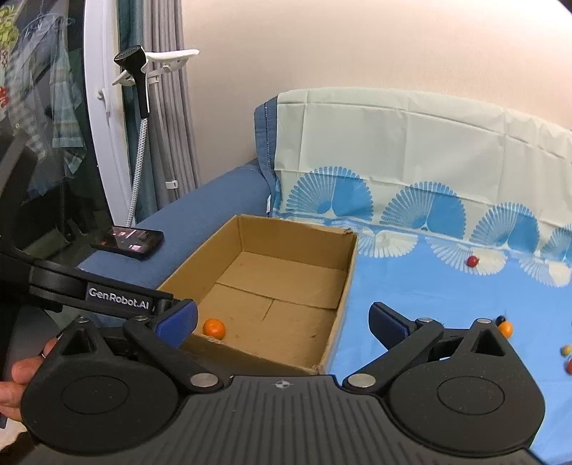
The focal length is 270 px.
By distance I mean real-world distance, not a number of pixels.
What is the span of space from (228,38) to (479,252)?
1.178 m

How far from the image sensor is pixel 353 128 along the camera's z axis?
71.5 centimetres

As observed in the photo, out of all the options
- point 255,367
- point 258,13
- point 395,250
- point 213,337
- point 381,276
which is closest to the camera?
point 255,367

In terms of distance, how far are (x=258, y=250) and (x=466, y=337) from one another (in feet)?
1.949

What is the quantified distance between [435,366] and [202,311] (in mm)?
493

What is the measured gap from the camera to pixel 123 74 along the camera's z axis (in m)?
0.689

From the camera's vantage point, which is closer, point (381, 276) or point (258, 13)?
point (381, 276)

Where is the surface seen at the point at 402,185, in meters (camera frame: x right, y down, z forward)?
(0.344, -0.156, 0.711)

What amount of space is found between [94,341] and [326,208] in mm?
787

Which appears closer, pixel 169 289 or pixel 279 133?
pixel 169 289

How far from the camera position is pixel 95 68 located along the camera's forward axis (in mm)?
755

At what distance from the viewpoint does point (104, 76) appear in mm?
798

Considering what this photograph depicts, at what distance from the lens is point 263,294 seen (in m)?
0.540

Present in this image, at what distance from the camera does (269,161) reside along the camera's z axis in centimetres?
84.1

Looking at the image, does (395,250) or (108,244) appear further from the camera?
(395,250)

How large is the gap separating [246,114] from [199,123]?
0.250 meters

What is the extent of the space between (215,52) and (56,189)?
46.20 inches

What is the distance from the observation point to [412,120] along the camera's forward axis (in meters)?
0.644

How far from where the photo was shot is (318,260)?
23.78 inches

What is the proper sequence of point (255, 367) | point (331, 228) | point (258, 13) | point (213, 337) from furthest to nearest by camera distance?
point (258, 13) → point (331, 228) → point (213, 337) → point (255, 367)

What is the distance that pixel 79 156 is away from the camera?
111.8cm

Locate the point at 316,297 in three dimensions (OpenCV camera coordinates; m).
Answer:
(0.066, 0.116, 0.526)

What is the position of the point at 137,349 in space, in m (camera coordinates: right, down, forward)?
(-0.047, 0.035, 0.072)
